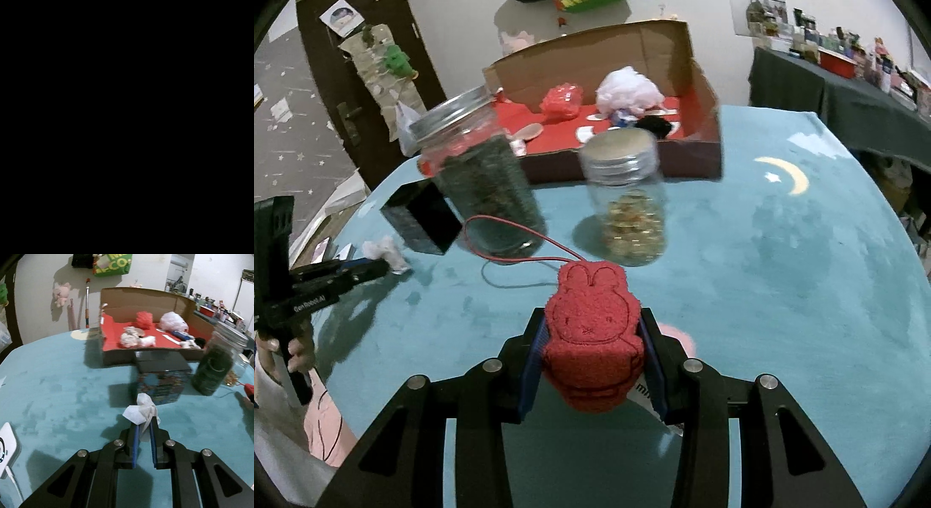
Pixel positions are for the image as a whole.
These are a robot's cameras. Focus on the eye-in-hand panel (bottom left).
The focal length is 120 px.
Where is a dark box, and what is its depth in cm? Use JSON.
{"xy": [161, 375], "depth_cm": 12.3}
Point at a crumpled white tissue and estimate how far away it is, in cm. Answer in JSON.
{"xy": [141, 410], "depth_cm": 11.1}
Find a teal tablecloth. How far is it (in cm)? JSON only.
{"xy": [55, 390], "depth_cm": 15.5}
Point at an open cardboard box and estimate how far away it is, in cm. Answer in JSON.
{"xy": [143, 298], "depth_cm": 32.2}
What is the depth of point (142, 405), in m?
0.116
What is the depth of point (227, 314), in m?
0.999
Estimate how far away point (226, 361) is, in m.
0.140
